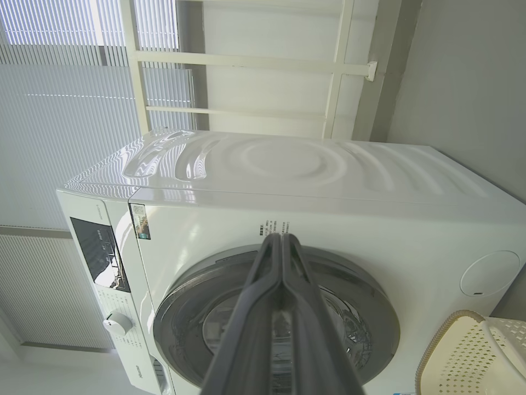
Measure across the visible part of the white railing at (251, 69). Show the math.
Physical size ≈ 91.4 cm
Opposite edges: (130, 69), (375, 69)
Size in pixels = 375 − 130 = 245 px
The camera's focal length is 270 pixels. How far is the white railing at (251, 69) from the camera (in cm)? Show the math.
Depth = focal length × physical size / size in pixels = 270 × 91.4 / 245 = 100.7 cm
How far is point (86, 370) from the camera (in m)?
1.796
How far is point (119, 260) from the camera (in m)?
0.442
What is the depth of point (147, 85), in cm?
108.0
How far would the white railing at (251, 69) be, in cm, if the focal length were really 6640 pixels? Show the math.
Depth = focal length × physical size / size in pixels = 6640 × 91.4 / 245 = 2477.1 cm
